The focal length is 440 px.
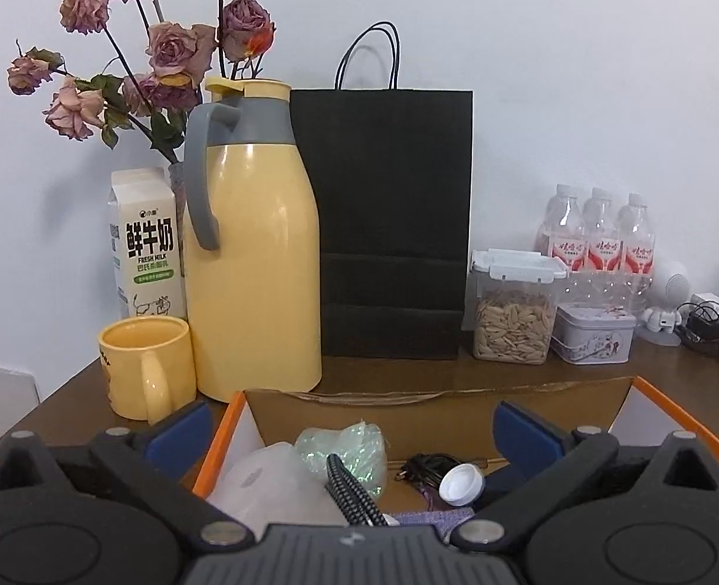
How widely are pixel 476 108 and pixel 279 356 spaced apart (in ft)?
1.40

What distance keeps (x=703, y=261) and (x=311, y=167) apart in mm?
668

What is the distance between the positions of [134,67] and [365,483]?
66.4cm

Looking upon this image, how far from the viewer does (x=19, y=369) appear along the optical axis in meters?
0.72

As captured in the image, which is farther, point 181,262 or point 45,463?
point 181,262

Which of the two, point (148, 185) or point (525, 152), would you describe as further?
point (525, 152)

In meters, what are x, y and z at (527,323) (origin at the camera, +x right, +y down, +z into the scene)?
(0.204, 0.038, 0.507)

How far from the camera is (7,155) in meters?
0.61

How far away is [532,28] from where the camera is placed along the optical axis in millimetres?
528

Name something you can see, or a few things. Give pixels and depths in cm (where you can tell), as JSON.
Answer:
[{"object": "yellow mug", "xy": [145, 365], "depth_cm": 34.0}, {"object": "white bottle cap", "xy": [462, 483], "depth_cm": 25.4}, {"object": "iridescent bag", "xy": [351, 451]}, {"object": "braided cable", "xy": [351, 492]}, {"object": "open cardboard box", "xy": [652, 409], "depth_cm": 28.8}]

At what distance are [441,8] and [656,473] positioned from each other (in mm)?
642

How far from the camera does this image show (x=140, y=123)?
0.47m

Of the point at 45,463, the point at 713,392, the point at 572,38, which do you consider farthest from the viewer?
the point at 572,38

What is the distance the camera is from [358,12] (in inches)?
21.17

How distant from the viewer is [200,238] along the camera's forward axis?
0.36 meters

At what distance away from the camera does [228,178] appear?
0.37m

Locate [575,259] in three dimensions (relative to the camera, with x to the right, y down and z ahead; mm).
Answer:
(303, -47, 566)

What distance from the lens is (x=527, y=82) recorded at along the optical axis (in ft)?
1.81
